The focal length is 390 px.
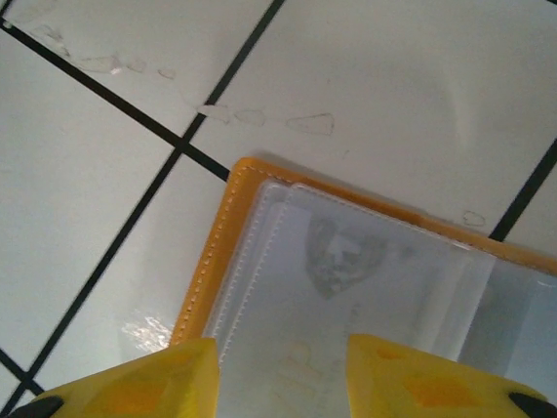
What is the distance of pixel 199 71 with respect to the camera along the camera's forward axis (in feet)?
0.443

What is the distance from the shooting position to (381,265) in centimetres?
11.7

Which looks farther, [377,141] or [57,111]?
[57,111]

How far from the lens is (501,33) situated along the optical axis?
119 mm

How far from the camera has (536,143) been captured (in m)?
0.113

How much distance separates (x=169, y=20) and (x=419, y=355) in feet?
0.443

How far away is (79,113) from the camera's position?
0.142 meters

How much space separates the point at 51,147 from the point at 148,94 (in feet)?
0.141

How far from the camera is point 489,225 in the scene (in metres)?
0.113

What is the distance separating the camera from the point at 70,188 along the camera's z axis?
13.9 centimetres

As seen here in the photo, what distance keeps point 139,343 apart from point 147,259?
2.8cm

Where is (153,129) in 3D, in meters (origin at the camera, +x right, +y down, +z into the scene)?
(-0.044, -0.028, 0.136)

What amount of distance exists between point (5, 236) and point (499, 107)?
0.175 meters

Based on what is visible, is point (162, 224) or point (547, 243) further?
point (162, 224)

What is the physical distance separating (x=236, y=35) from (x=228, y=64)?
0.036ft

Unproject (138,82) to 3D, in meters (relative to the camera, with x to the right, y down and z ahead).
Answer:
(-0.051, -0.046, 0.139)

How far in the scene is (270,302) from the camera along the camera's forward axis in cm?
12.1

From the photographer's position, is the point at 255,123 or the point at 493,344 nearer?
the point at 493,344

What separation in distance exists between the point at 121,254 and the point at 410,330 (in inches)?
3.83

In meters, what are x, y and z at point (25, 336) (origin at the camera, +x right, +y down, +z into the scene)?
(-0.091, 0.046, 0.135)

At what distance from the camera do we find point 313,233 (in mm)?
121
